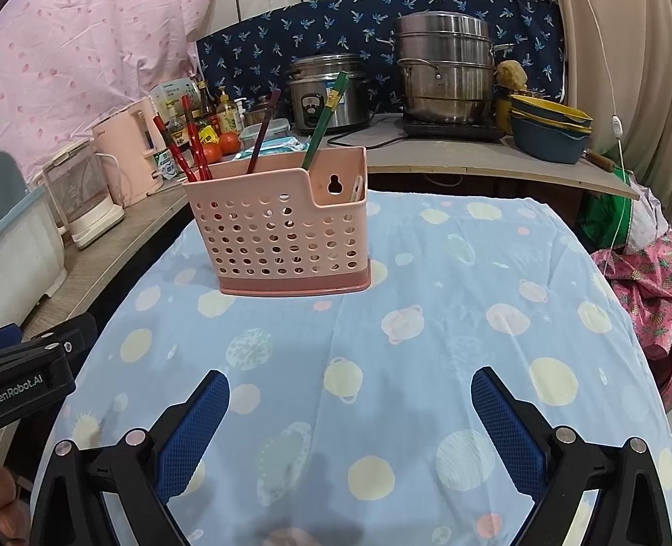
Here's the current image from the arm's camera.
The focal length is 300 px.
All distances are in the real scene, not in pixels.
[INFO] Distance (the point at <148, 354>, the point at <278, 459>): 203 millimetres
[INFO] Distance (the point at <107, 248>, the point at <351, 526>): 578 millimetres
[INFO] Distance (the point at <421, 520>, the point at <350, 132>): 936 millimetres
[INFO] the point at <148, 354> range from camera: 291 millimetres
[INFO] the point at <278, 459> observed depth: 198 millimetres
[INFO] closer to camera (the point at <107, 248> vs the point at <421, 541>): The point at <421, 541>
